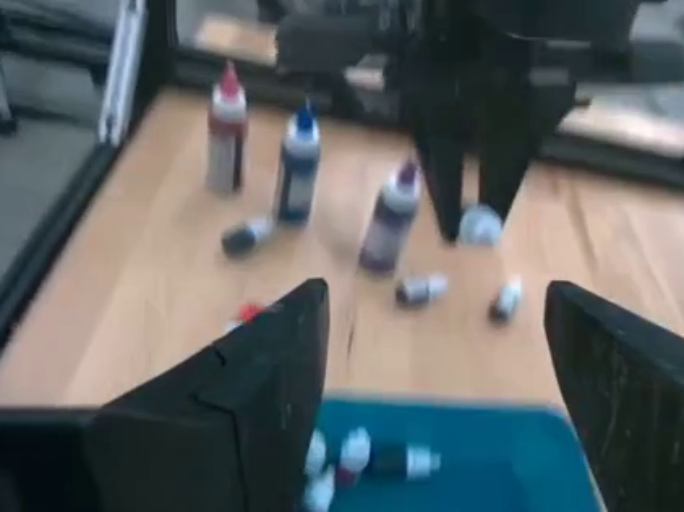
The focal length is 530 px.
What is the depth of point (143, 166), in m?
0.49
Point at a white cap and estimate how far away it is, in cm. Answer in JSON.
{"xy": [355, 452], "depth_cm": 31.3}
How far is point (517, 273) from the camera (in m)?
0.51
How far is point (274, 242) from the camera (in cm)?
46.5
